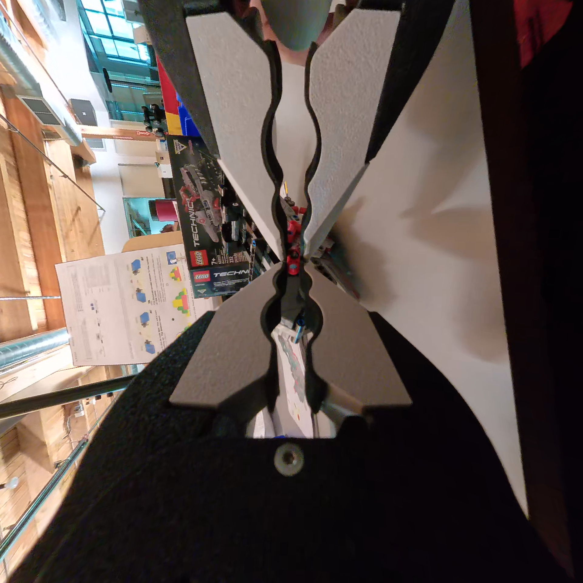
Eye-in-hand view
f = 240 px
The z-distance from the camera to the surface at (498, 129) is 4.3 in.
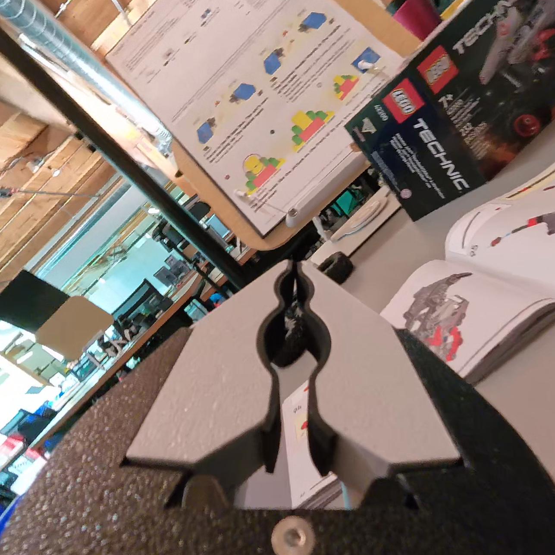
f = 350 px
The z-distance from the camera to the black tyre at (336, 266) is 17.4 in.
